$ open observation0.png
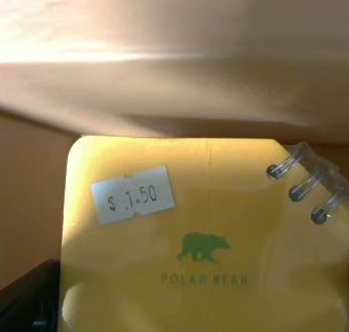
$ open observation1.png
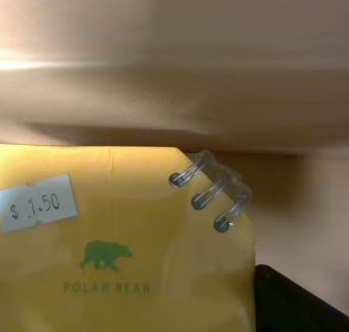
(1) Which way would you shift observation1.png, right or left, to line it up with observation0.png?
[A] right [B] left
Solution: A
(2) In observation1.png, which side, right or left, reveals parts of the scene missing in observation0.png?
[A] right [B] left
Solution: A
